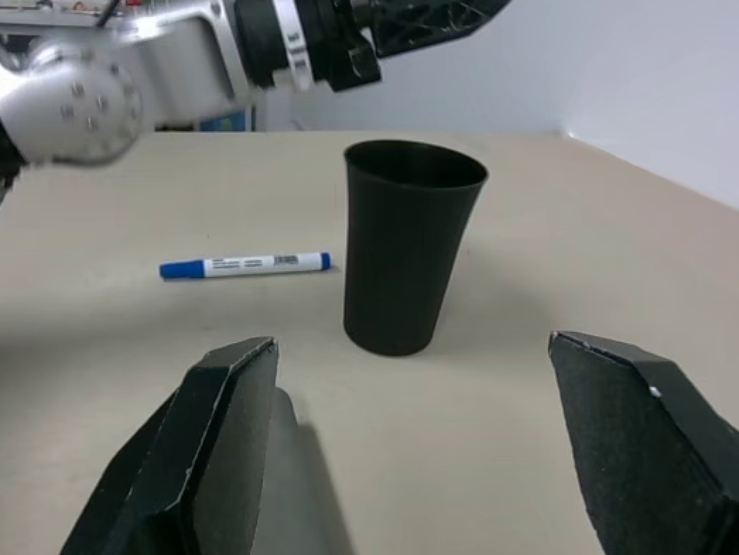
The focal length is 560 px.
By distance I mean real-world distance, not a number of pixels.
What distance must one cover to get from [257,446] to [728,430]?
64 mm

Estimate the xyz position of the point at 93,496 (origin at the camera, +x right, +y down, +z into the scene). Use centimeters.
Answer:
(-3.1, 2.5, 6.0)

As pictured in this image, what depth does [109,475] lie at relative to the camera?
2.47 inches

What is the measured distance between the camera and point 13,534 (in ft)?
0.68

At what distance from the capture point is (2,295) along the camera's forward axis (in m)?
0.35

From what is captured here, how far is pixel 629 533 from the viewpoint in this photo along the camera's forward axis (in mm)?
74

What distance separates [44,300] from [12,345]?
51mm

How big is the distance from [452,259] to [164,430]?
270mm

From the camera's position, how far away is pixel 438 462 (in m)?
0.27

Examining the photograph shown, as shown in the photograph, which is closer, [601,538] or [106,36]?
[601,538]

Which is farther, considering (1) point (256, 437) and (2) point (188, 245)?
(2) point (188, 245)

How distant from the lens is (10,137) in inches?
9.70

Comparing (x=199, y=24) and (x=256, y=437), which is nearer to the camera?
(x=256, y=437)

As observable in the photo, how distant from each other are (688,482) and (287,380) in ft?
0.85

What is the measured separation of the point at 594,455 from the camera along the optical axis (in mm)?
86

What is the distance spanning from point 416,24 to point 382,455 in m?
0.21

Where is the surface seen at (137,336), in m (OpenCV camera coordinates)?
(-0.139, 0.036, 0.327)

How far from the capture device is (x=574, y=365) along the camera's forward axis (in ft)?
0.31

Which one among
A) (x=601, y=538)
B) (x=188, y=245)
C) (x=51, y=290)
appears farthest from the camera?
(x=188, y=245)

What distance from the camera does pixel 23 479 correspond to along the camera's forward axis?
23.1cm

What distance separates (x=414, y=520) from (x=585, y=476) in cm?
16.7

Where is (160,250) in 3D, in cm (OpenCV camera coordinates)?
(-16.3, -2.1, 42.6)

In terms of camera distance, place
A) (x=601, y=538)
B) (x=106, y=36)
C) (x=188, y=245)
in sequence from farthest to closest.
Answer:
(x=188, y=245), (x=106, y=36), (x=601, y=538)
